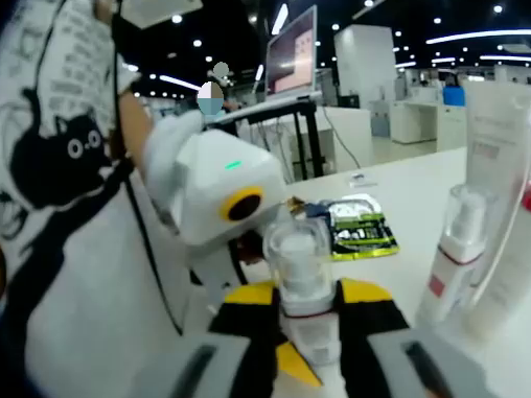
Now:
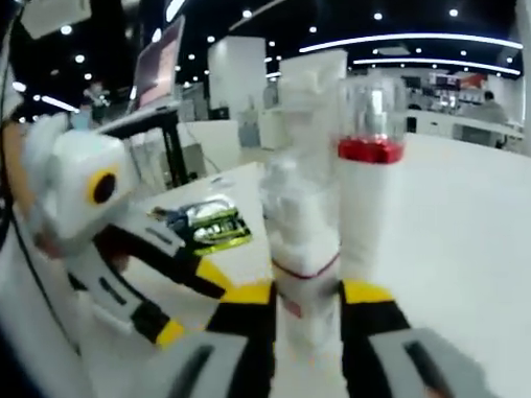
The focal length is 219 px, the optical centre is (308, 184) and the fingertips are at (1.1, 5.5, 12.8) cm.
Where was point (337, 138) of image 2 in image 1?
[522, 186]
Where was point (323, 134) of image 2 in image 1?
[508, 175]
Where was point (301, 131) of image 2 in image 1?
[487, 165]
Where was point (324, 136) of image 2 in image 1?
[509, 177]
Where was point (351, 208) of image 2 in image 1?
[517, 258]
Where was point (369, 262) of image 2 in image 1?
[511, 308]
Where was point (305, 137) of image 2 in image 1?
[490, 173]
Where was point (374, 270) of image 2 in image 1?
[513, 315]
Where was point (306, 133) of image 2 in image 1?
[491, 168]
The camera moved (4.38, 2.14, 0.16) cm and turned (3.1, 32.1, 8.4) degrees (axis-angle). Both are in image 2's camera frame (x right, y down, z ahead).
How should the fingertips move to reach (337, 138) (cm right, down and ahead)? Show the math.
Same point in image 1: (522, 186)
Lens distortion: too large to triangulate
Depth by eye ~ 13.8 cm
Right of the camera = (x - centre x) * depth / focal length = (337 - 308) * 13.8 / 219 = 1.8 cm
Down from the camera = (y - centre y) * depth / focal length = (138 - 184) * 13.8 / 219 = -2.9 cm
Offset = (right, down, depth) - fingertips = (1.8, -2.9, 13.8) - (1.1, 5.5, 12.8) = (0.7, -8.4, 1.0) cm
Between the fingers? no
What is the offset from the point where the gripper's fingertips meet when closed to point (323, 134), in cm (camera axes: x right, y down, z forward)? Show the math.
Same point in image 1: (508, 175)
Lens distortion: too large to triangulate
Depth by eye ~ 14.5 cm
Right of the camera = (x - centre x) * depth / focal length = (323 - 308) * 14.5 / 219 = 1.0 cm
Down from the camera = (y - centre y) * depth / focal length = (134 - 184) * 14.5 / 219 = -3.3 cm
Offset = (right, down, depth) - fingertips = (1.0, -3.3, 14.5) - (1.1, 5.5, 12.8) = (-0.1, -8.8, 1.7) cm
Between the fingers? no
